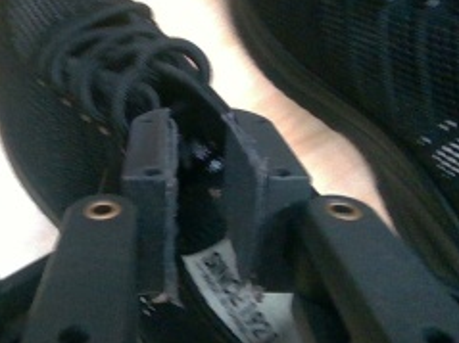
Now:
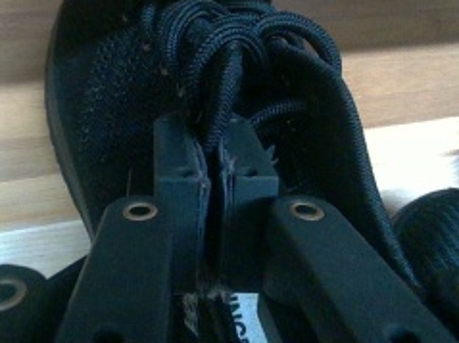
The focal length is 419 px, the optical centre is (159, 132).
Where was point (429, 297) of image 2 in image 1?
on the gripper
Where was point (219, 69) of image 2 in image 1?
moved
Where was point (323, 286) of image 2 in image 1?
on the gripper
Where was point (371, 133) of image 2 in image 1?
out of view
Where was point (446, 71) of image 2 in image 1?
out of view
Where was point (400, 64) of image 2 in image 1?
out of view
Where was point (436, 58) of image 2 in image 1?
out of view
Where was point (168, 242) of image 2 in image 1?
on the gripper
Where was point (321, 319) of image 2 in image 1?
on the gripper
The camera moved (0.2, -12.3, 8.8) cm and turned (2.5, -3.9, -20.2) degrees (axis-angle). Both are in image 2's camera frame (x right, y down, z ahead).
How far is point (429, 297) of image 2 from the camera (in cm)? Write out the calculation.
In image 1: it moves with the camera, so can't triangulate
Depth ~ 5.7 cm
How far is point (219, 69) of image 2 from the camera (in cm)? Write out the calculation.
In image 1: it moved, so can't triangulate
Depth ~ 9.7 cm
